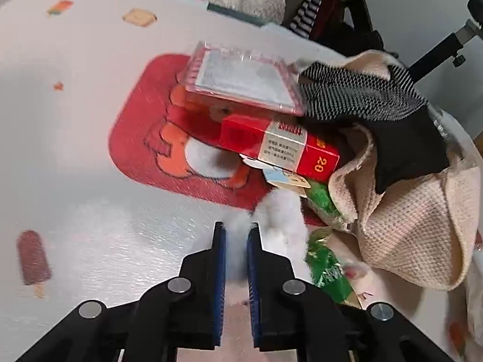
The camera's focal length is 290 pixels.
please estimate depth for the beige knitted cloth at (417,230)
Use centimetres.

18.5 cm.

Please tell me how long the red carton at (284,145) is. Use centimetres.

9.1 cm.

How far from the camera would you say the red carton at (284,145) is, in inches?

8.2 in.

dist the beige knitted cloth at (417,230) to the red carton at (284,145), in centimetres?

12.5 cm.

